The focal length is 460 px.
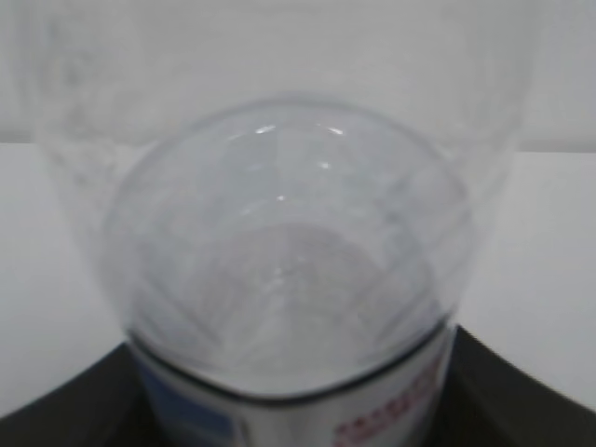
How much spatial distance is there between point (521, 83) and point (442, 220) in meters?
0.132

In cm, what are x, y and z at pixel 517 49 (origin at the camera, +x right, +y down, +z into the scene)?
(15.6, -11.3, 33.1)

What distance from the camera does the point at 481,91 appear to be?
13.91 inches

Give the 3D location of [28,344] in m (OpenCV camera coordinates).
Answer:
(-0.144, 0.073, 0.244)

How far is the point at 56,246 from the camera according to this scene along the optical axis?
0.991ft

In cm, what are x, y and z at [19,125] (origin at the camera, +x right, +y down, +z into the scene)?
(-25.1, -7.3, 41.1)

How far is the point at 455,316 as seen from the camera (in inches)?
9.58

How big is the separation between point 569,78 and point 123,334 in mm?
349

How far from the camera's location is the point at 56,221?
32.3cm

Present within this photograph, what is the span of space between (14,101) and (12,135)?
40 millimetres

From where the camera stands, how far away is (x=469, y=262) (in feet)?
0.893

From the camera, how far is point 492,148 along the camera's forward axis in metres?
0.363

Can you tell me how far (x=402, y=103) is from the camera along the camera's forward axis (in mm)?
364

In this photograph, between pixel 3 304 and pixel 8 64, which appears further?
pixel 8 64

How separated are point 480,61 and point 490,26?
0.026m

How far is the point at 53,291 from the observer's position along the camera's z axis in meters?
0.272

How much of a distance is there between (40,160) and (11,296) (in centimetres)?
15.4

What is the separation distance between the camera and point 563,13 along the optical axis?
31.1 cm

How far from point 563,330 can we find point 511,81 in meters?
0.195
